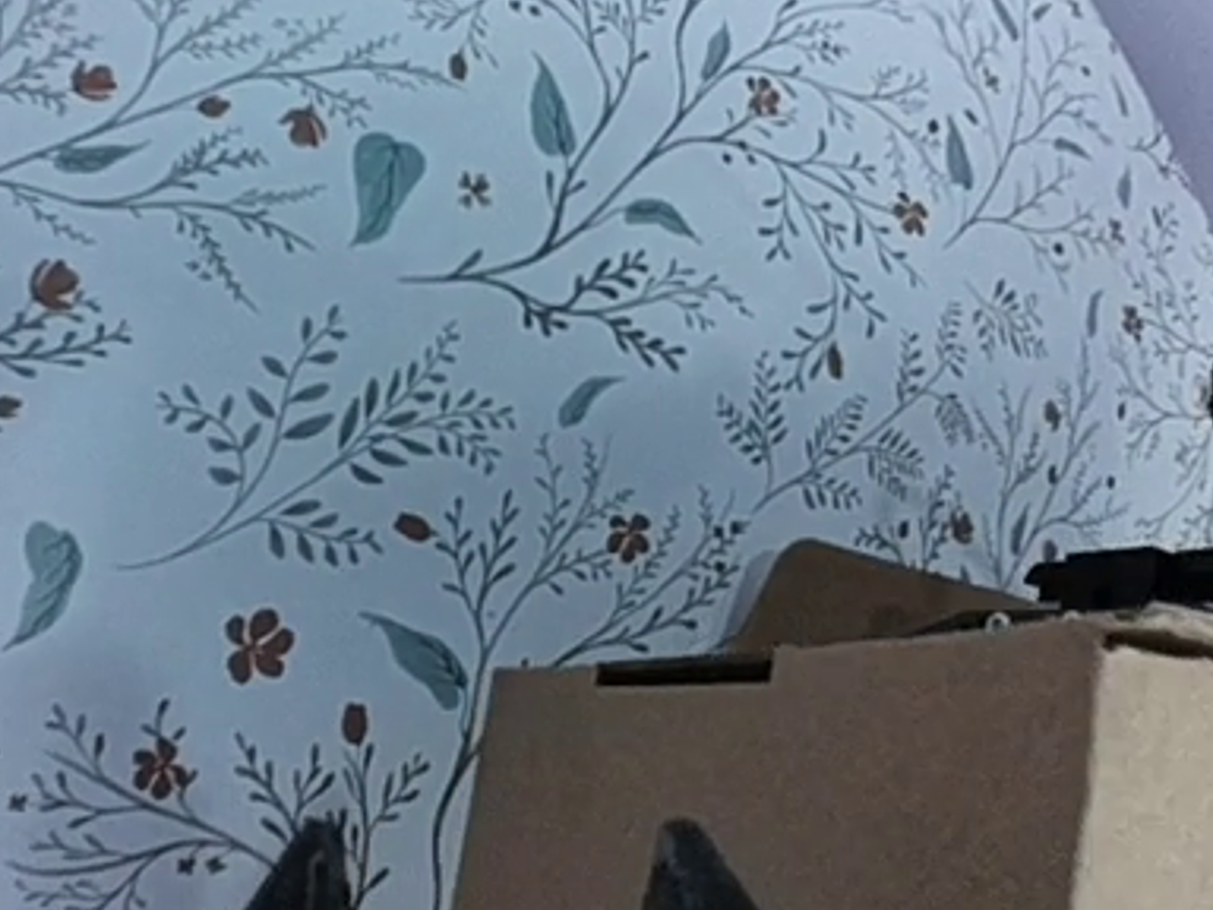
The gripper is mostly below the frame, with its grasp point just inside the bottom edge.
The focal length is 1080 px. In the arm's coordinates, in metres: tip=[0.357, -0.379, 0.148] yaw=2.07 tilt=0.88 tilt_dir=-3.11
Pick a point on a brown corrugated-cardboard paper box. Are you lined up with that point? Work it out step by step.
Brown corrugated-cardboard paper box: pixel (1059, 851)
Spot straight below the gripper: (183, 748)
Gap right in the image ~ 0.055 m
Gap up in the image ~ -0.004 m
Image right, in the arm's axes = (cos(yaw), sin(yaw)) = (cos(2.07), sin(2.07)) = (-0.479, 0.878)
Image up, in the arm's axes = (-sin(yaw), cos(yaw)) = (-0.878, -0.479)
Move = gap right * image right + gap up * image up = 0.055 * (-0.479, 0.878) + (-0.004) * (-0.878, -0.479) = (-0.023, 0.050) m
Goal = tip + move = (0.357, -0.379) + (-0.023, 0.050) = (0.334, -0.329) m
Length of the move = sqrt((-0.023)**2 + 0.050**2) = 0.055 m
Lined up (within 0.02 m)? 0.055 >= 0.02, so no
